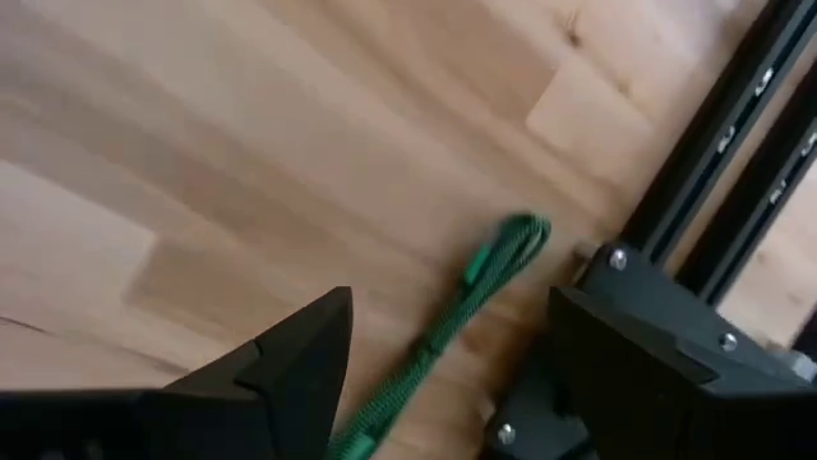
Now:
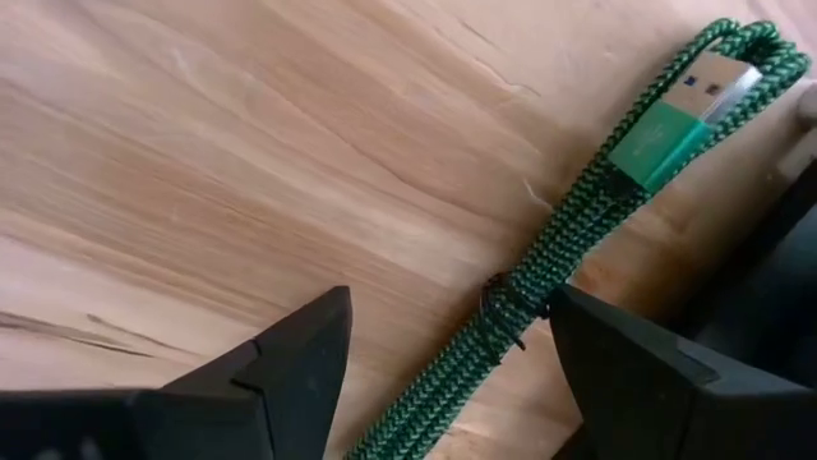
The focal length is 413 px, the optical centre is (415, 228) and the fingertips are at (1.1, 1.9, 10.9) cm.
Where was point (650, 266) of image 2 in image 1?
[511, 334]
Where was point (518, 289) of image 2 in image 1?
[431, 343]
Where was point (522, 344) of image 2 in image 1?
[430, 381]
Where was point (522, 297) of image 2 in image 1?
[433, 348]
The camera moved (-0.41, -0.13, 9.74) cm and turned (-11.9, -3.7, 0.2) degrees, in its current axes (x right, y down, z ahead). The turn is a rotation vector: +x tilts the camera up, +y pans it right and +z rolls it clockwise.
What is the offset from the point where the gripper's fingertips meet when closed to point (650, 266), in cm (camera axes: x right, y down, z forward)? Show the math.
Same point in image 1: (511, 334)
Lens distortion: small
With the camera's turn undone = (511, 334) rotated by (11.9, 3.7, -0.2) degrees = (536, 247)
Disparity in x = 536 − 650 = -114 px
Pixels from centre = 536 − 415 = 121 px
Depth = (focal length × move right − pixels from centre × move ahead) / disparity = (413 × (-0.41) − 121 × 9.74) / (-114) = (-169.33 − 1178.54) / (-114) = -1347.87 / (-114) = 11.8 cm
Right of the camera = (x − centre x) × depth / focal length = (650 − 415) × 11.8 / 413 = 6.7 cm
Down from the camera = (y − centre y) × depth / focal length = (266 − 228) × 11.8 / 413 = 1.1 cm
From the fingertips = (right, down, depth) − fingertips = (6.7, 1.1, 11.8) − (1.1, 1.9, 10.9) = (5.6, -0.8, 0.9) cm
Would closing now pinch that exact spot? no
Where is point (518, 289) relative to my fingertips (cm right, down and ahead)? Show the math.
Same point in image 1: (431, 343)
Lens distortion: small
With the camera's turn undone = (431, 343) rotated by (11.9, 3.7, -0.2) degrees = (457, 255)
Disparity in x = 457 − 518 = -61 px
Pixels from centre = 457 − 415 = 42 px
Depth = (focal length × move right − pixels from centre × move ahead) / disparity = (413 × (-0.41) − 42 × 9.74) / (-61) = (-169.33 − 409.08) / (-61) = -578.41 / (-61) = 9.5 cm
Right of the camera = (x − centre x) × depth / focal length = (518 − 415) × 9.5 / 413 = 2.4 cm
Down from the camera = (y − centre y) × depth / focal length = (289 − 228) × 9.5 / 413 = 1.4 cm
From the fingertips = (right, down, depth) − fingertips = (2.4, 1.4, 9.5) − (1.1, 1.9, 10.9) = (1.3, -0.5, -1.4) cm
Would closing now pinch that exact spot? yes
